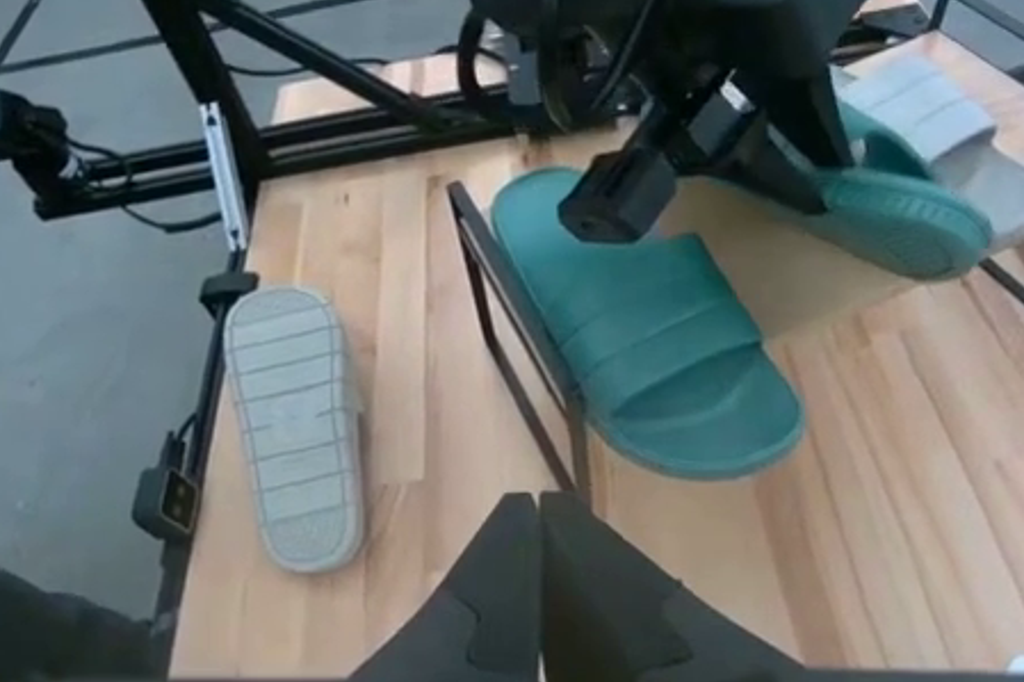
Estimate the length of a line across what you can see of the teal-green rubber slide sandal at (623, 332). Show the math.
True size ≈ 9.8 cm
Opposite edges: (568, 364), (722, 276)
Size in pixels = √((722 - 568)² + (364 - 276)²) = 177 px
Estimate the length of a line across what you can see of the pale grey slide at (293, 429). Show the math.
True size ≈ 9.2 cm
Opposite edges: (243, 440), (356, 416)
Size in pixels = √((356 - 243)² + (440 - 416)²) = 116 px
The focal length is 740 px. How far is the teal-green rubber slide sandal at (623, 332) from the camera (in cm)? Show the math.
Depth = focal length · true size / size in pixels = 740 · 9.8 / 177 = 41.0 cm
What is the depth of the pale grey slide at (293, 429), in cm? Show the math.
Depth = focal length · true size / size in pixels = 740 · 9.2 / 116 = 58.7 cm
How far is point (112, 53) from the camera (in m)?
2.927
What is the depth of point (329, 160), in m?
0.843
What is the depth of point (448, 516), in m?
0.577
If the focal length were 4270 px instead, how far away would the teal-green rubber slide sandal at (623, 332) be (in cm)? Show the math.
Depth = focal length · true size / size in pixels = 4270 · 9.8 / 177 = 236.4 cm
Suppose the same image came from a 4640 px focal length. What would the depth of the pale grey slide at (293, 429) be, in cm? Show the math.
Depth = focal length · true size / size in pixels = 4640 · 9.2 / 116 = 368.0 cm
